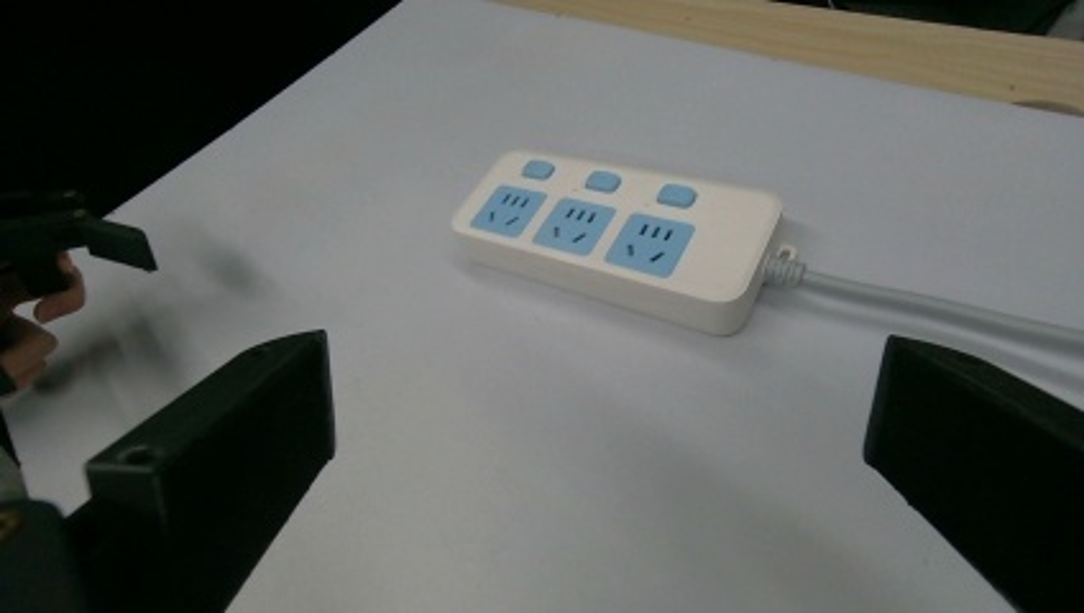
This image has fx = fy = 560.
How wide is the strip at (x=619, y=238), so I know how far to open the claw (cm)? I'd say 7 cm.
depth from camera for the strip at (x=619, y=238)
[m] It's roughly 0.27 m from the lens.
